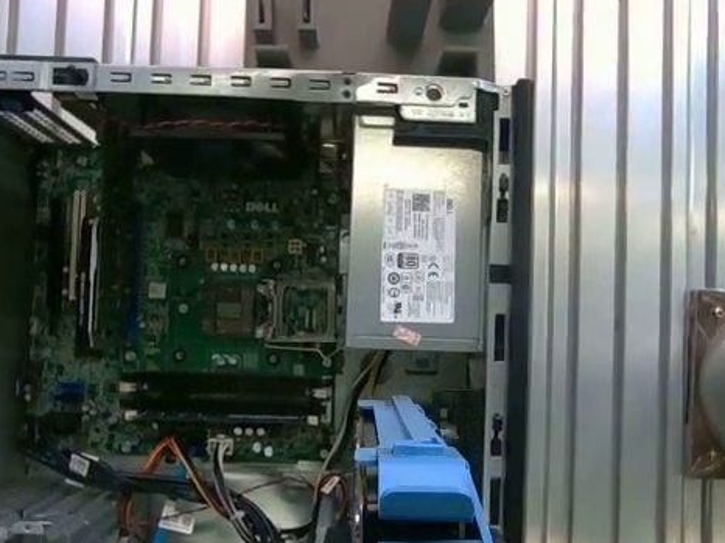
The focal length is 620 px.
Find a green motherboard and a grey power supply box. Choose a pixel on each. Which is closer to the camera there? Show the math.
Green motherboard: pixel (209, 296), depth ≈ 49.2 cm
Grey power supply box: pixel (417, 249), depth ≈ 35.8 cm
Depths: 35.8 < 49.2
Closer to the camera: grey power supply box
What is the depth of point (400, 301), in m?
0.356
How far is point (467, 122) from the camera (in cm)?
34.8
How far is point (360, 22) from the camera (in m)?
0.515
